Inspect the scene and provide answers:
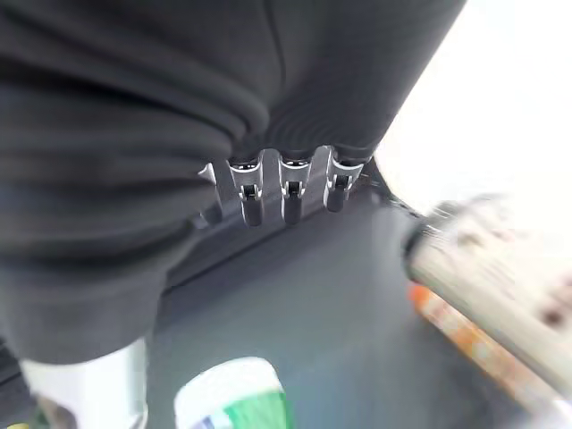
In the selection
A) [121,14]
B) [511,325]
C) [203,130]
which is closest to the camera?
[121,14]

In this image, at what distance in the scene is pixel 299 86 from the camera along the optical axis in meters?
0.066

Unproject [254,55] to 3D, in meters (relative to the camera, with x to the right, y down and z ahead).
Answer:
(-0.003, -0.032, 0.053)

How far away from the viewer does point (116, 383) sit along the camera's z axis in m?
0.065

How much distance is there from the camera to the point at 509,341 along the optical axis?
15.4 cm

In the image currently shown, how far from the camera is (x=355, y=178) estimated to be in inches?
5.87

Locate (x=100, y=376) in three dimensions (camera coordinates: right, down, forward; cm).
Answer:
(-3.8, 3.3, 6.2)

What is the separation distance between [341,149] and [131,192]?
0.246ft

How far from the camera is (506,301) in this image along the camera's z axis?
0.153 metres

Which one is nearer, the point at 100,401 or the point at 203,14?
the point at 203,14

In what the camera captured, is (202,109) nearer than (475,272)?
Yes

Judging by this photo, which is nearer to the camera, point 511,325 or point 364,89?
point 364,89

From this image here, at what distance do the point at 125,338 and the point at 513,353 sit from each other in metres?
0.196

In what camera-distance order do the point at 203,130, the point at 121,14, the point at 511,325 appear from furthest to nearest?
the point at 511,325, the point at 203,130, the point at 121,14

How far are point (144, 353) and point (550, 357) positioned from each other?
18.8cm

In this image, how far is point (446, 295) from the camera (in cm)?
17.2

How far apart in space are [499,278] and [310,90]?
0.514ft

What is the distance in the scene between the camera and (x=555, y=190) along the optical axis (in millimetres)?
153

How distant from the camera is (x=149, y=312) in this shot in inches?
2.65

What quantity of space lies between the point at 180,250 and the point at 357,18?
5.8 cm

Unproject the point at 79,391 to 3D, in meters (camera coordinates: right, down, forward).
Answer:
(-0.042, 0.036, 0.062)

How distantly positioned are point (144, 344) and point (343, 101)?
7.9 centimetres

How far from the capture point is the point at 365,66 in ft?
0.199
